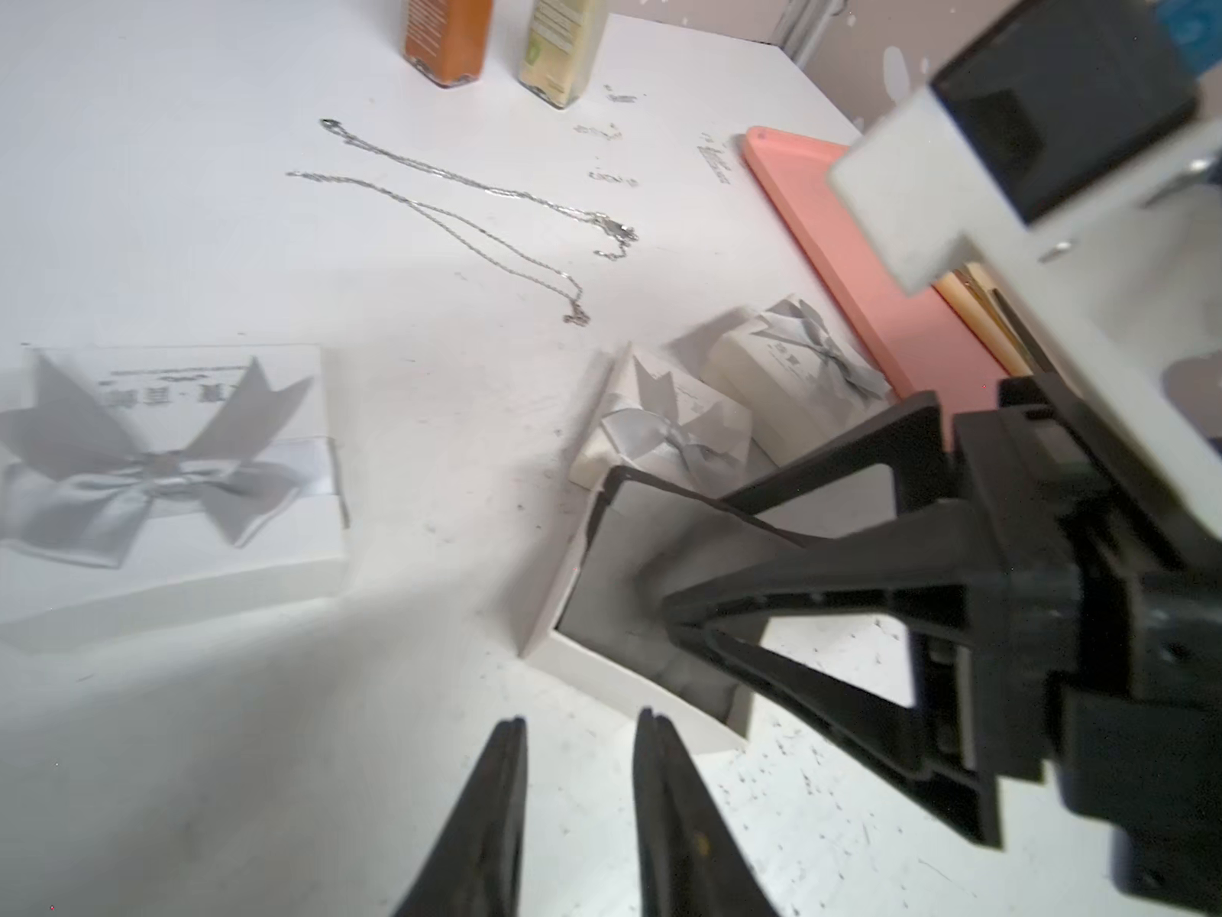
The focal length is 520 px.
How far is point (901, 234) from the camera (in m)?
0.095
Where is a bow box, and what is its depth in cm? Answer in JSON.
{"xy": [167, 501], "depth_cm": 13.2}
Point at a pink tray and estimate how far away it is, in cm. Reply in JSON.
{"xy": [875, 307], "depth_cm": 38.9}
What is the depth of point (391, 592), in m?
0.178
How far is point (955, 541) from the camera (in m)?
0.096
